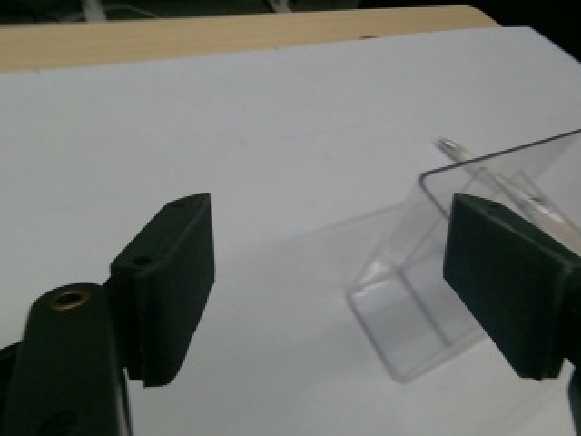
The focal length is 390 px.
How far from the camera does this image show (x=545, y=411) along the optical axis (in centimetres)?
20.9

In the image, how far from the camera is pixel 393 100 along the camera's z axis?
0.35 m

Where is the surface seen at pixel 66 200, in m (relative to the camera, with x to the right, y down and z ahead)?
(-0.131, -0.010, 0.232)

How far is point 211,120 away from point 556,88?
40.1cm

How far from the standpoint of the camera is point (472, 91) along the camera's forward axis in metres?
0.39

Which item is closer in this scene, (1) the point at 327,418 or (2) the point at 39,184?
(1) the point at 327,418

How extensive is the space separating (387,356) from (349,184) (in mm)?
123

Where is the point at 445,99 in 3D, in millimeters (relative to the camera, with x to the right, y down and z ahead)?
(150, -115, 374)

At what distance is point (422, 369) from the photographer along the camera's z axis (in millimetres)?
209

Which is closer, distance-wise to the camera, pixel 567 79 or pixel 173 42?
pixel 173 42

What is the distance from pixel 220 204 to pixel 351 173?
0.326 feet

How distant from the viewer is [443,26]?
51.7cm

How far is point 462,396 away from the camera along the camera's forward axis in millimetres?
205

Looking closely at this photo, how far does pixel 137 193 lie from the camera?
0.24 m

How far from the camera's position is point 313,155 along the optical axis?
0.959ft

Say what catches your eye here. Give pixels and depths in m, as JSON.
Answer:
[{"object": "box", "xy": [416, 304], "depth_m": 0.231}]

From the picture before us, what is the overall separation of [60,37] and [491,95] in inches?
16.20

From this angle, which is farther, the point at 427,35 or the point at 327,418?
the point at 427,35
